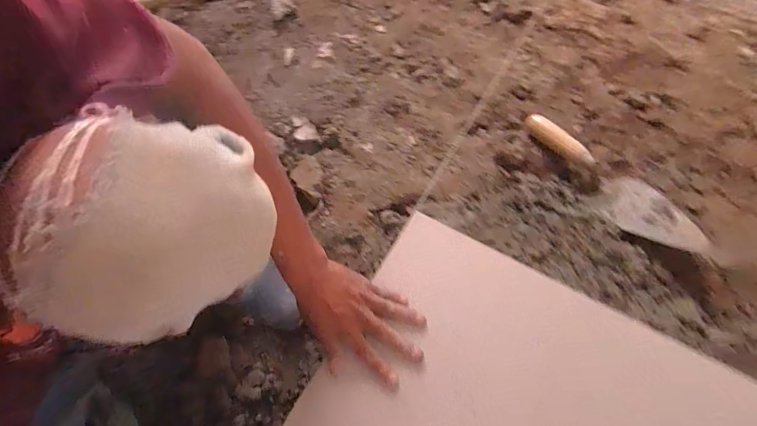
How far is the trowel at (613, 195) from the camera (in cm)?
57.7
